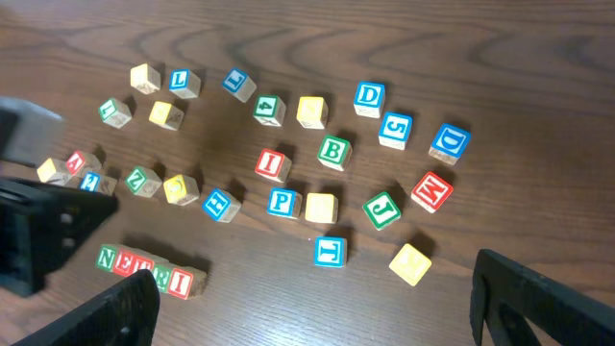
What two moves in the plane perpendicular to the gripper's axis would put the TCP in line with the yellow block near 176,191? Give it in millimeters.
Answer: Move the gripper 168 mm to the left and 120 mm down.
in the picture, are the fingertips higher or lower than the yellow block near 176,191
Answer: In the picture, the fingertips appear lower than the yellow block near 176,191.
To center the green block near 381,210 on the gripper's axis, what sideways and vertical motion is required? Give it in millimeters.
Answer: The alignment correction needed for the green block near 381,210 in the end effector's frame is 79 mm to the right and 101 mm down.
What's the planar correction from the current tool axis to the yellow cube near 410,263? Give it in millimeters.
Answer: Aligning the claw with the yellow cube near 410,263 in gripper coordinates takes 104 mm to the right and 139 mm down.
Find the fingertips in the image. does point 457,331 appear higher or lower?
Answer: In the image, point 457,331 appears lower than the fingertips.
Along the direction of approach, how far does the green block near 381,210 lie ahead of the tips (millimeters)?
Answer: Approximately 209 mm.
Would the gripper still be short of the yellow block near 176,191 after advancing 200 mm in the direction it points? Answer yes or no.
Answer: Yes
